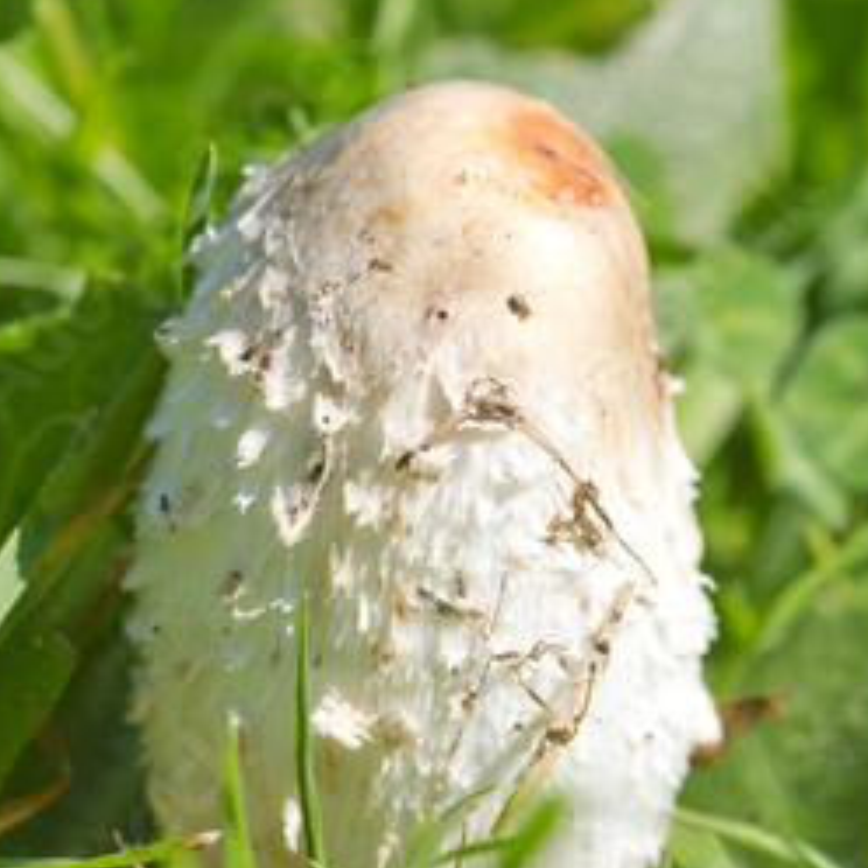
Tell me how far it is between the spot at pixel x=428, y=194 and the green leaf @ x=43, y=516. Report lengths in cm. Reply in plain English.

The distance is about 4.6 cm.

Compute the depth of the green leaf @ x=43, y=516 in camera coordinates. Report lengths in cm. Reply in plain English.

The camera is 23.8 cm from the green leaf @ x=43, y=516.

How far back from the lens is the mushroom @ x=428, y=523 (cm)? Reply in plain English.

Estimated at 21.7 cm.

